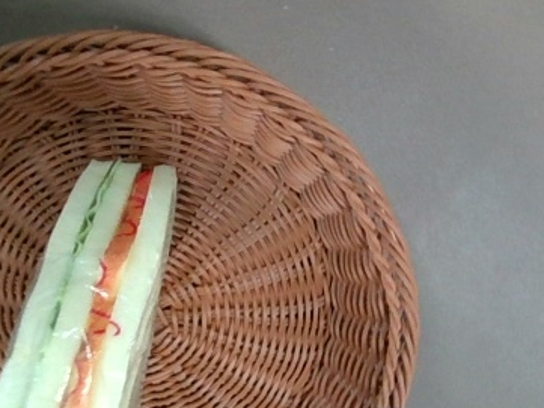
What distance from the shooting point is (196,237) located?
0.315 meters

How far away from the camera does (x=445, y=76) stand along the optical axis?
1.054 ft

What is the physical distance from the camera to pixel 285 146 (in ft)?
0.946

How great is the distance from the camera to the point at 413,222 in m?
0.336

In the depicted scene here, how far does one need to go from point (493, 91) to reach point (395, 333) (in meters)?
0.147

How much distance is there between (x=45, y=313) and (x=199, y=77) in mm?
121

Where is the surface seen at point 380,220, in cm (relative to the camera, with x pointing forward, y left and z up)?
(28.2, -5.3, -0.8)

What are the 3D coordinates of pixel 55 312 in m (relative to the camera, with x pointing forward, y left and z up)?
(0.248, 0.091, -0.045)

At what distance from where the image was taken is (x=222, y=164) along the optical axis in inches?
12.37

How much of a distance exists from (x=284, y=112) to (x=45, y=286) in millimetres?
129

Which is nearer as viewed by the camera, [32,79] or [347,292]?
[32,79]

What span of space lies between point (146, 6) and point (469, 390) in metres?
0.293

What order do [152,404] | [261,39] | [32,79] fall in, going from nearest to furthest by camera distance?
1. [32,79]
2. [261,39]
3. [152,404]

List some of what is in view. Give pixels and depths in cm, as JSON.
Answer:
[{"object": "basket", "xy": [300, 270], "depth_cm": 32.3}, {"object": "sandwich", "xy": [97, 315], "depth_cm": 24.9}]

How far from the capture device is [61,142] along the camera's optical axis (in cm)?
30.8

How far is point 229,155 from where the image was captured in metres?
0.312

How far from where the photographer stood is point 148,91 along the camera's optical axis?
28.9 centimetres

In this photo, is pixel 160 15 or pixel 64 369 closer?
pixel 64 369
